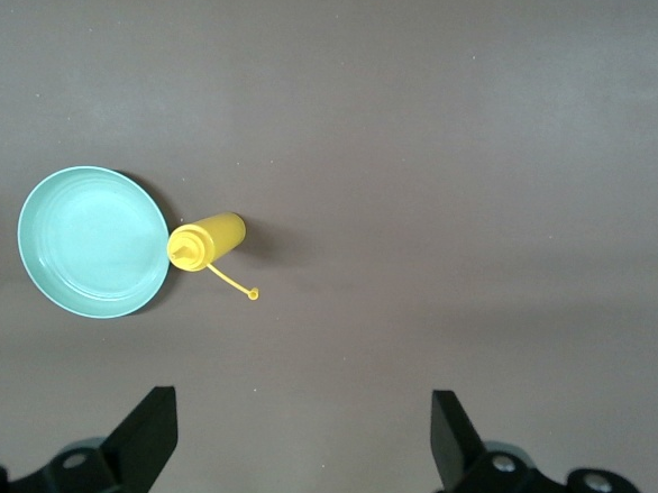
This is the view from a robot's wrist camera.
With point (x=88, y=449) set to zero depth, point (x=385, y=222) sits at 44.4 centimetres.
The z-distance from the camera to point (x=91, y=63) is 54.0 centimetres.
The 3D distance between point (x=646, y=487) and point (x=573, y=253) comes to 36.7 centimetres.
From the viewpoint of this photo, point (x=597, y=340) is 57.4 centimetres away.
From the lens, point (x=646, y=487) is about 61.1 centimetres away.
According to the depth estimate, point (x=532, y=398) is 59.4 centimetres from the camera.
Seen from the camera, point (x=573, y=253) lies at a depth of 55.3 centimetres.
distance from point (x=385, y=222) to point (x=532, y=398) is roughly 32.0 centimetres
